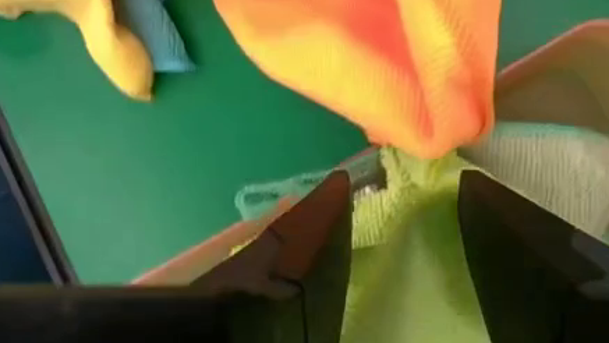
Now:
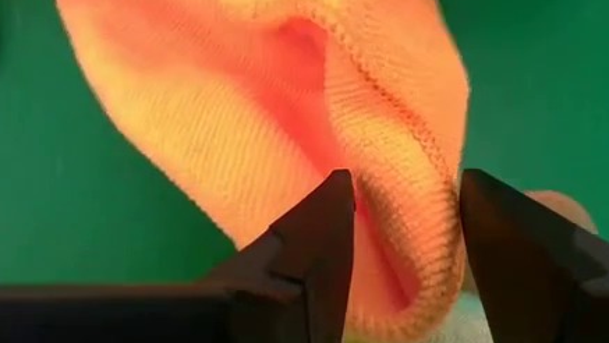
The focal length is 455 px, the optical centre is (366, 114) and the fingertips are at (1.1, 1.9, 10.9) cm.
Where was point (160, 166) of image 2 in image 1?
[295, 89]
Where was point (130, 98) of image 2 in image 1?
[275, 52]
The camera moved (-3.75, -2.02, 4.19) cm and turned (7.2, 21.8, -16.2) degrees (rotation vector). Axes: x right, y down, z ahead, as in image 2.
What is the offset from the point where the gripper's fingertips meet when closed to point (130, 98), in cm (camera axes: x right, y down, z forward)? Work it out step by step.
In image 1: (275, 52)
Lens distortion: small
With the camera's turn undone = (275, 52) rotated by (-7.2, -21.8, 16.2) degrees = (92, 51)
Shift in y = 51 - 98 = -47 px
Pixels from centre = 51 - 114 = -63 px
Depth = (focal length * move down - pixels from centre * move ahead) / shift = (455 * (-2.02) - (-63) * 4.19) / (-47) = (-919.1 - (-263.97)) / (-47) = -655.13 / (-47) = 13.9 cm
Right of the camera = (x - centre x) * depth / focal length = (130 - 366) * 13.9 / 455 = -7.2 cm
Down from the camera = (y - centre y) * depth / focal length = (98 - 114) * 13.9 / 455 = -0.5 cm
From the fingertips = (right, down, depth) - fingertips = (-7.2, -0.5, 13.9) - (1.1, 1.9, 10.9) = (-8.3, -2.4, 3.0) cm
Between the fingers? no
